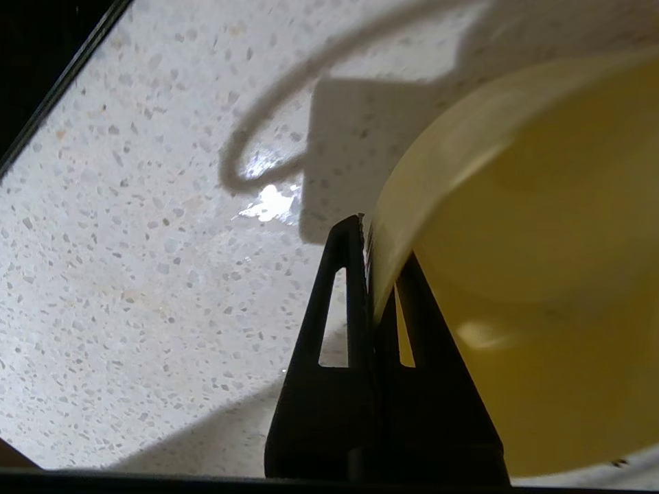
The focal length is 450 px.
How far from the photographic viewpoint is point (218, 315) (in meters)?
0.185

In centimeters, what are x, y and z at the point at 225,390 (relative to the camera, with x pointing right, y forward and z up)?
(-4.7, 20.1, -6.5)

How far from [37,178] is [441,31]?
0.501 ft

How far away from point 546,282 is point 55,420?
234mm

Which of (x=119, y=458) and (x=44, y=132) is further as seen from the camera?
(x=119, y=458)

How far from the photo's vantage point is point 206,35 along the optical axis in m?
0.142

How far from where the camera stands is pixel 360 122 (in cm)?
14.9

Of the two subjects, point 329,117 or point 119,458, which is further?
point 119,458

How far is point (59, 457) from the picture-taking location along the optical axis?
0.229m

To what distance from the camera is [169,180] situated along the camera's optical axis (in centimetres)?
16.3

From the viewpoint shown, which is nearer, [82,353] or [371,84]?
[371,84]

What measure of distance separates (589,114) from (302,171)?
0.090m

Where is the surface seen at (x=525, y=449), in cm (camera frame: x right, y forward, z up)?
(6.5, 14.7, -6.7)

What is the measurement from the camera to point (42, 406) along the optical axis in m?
0.214

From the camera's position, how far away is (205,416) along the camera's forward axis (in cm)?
20.8

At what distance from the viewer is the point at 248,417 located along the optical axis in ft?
0.679

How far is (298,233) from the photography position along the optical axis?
0.167 m

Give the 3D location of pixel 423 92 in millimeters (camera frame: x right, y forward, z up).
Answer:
(30, 144, 49)

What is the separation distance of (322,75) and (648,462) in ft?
0.705

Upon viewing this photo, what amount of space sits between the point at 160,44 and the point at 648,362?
0.621 ft

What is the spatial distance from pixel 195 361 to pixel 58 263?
0.231ft
